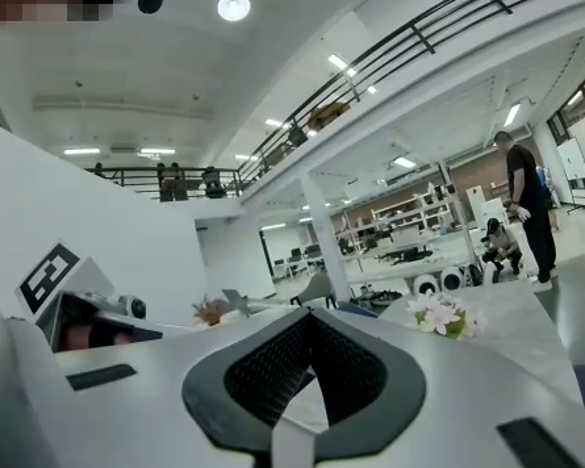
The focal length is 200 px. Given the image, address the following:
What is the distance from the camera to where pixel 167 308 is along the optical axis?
2.41 metres

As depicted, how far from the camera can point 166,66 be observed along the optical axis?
3.55 metres

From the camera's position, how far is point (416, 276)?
7.603 feet

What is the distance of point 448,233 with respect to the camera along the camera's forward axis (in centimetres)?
204.7

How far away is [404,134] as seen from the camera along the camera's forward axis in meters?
3.02

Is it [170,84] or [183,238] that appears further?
[170,84]

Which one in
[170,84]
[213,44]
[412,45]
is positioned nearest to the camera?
[412,45]

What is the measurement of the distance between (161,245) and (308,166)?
2.67 metres

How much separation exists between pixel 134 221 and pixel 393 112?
148.47 inches

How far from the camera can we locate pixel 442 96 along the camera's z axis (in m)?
1.72

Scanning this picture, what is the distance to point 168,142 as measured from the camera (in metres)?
6.29

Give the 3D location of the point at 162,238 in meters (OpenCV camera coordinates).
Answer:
(-1.868, 0.096, 2.615)

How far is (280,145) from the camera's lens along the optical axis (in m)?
4.24

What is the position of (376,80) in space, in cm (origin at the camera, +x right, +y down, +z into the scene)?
(123.2, -228.1, 228.4)

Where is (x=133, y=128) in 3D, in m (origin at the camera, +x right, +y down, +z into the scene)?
(-5.146, -3.190, 4.897)

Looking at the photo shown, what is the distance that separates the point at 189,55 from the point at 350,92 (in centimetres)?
413.1

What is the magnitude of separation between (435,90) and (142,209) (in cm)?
415.8

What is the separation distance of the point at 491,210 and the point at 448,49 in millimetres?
3775

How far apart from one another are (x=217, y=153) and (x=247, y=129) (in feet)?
4.95

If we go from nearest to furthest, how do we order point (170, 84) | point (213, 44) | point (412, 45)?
point (412, 45)
point (213, 44)
point (170, 84)

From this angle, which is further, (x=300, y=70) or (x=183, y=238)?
(x=300, y=70)

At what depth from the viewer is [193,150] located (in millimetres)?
7167

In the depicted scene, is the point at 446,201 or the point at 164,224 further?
the point at 164,224
